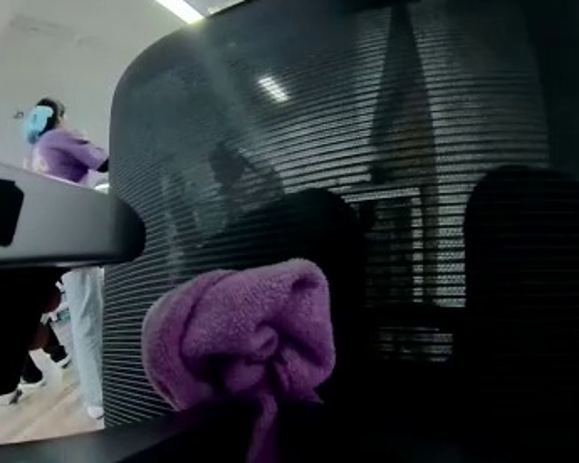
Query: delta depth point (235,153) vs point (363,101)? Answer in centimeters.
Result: About 2.3 cm
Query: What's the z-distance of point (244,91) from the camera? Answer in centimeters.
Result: About 16.2 cm
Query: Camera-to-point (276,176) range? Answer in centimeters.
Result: About 13.8 cm
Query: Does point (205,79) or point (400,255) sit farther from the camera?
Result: Point (205,79)
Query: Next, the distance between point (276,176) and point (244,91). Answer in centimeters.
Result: About 7.2 cm
